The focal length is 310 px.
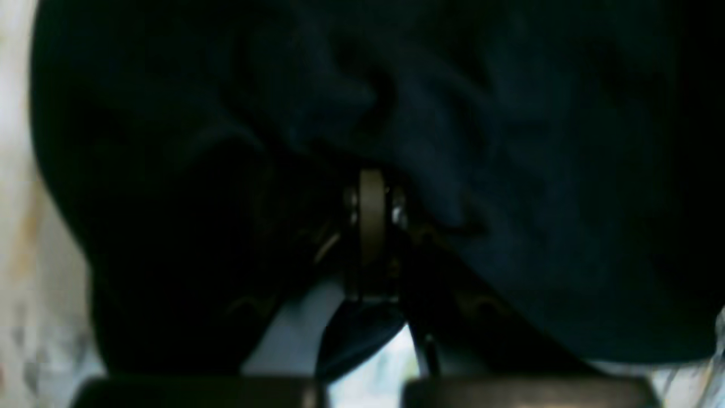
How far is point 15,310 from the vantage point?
0.094 metres

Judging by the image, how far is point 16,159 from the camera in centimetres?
9.0

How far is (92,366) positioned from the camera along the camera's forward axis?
0.099m

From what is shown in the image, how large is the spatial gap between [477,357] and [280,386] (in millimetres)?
37

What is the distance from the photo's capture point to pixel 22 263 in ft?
0.305

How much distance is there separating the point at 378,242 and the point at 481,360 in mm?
48

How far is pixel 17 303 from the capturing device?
0.094m

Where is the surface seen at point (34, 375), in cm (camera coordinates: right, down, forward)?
(-10.9, 5.5, 9.7)

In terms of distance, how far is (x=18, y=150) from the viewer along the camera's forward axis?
0.294ft

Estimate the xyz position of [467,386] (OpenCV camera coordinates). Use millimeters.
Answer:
(13, 23, 39)

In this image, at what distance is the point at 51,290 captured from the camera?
0.313 feet

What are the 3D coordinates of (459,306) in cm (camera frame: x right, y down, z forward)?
(1.9, 2.1, 6.4)

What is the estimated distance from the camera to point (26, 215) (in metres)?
0.092

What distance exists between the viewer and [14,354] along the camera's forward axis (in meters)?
0.095
